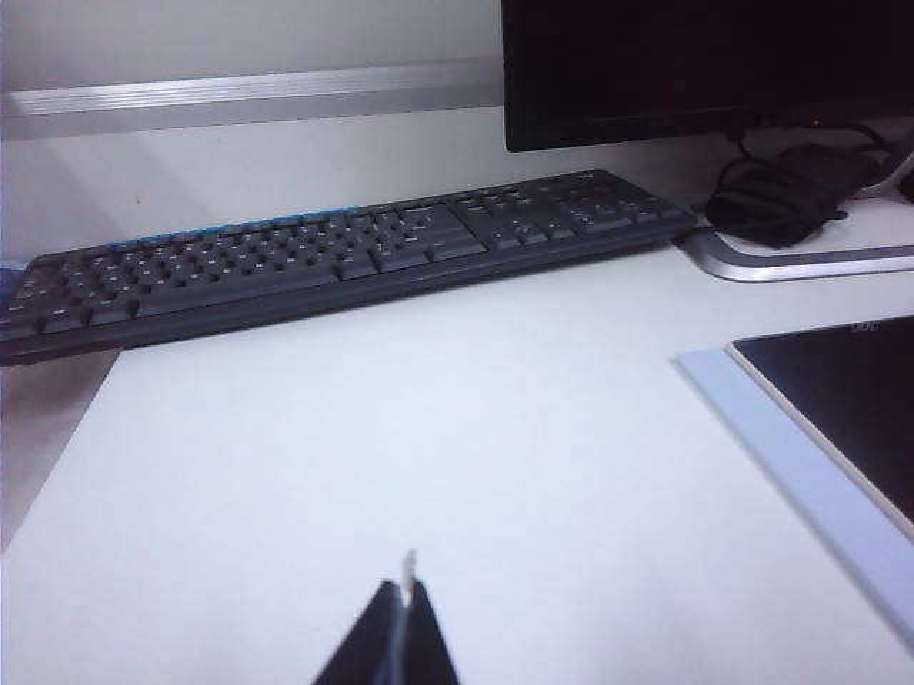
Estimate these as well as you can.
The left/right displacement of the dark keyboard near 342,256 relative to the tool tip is 2.9 inches left.
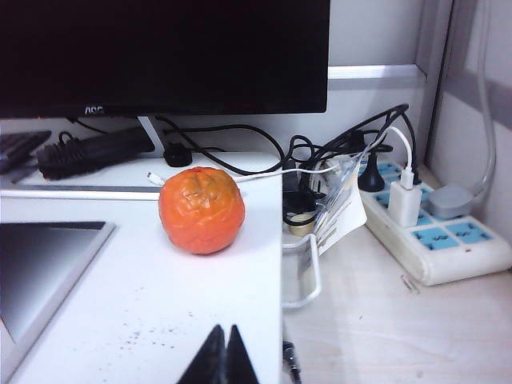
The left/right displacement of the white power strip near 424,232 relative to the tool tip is 6.9 inches right.
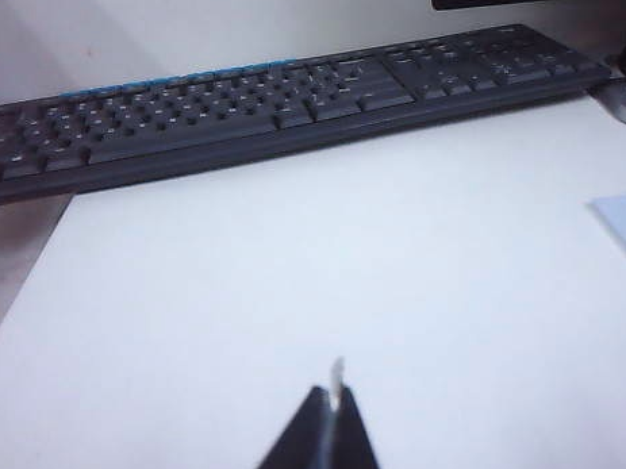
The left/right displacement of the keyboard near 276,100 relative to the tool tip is 2.9 inches left.
